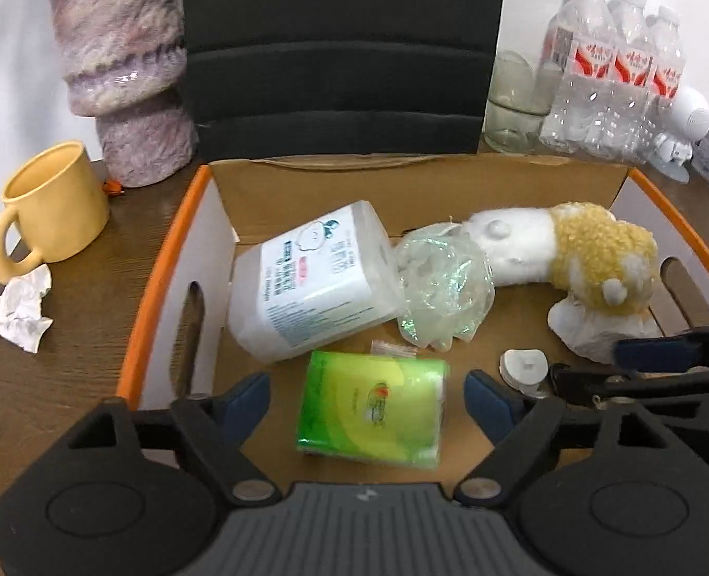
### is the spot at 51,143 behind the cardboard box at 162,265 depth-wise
Yes.

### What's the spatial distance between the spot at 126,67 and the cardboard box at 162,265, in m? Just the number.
0.223

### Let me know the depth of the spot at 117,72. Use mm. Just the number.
251

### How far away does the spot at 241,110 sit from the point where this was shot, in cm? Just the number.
29.7

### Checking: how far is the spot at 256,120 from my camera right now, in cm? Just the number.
30.6

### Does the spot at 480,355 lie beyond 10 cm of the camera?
Yes.

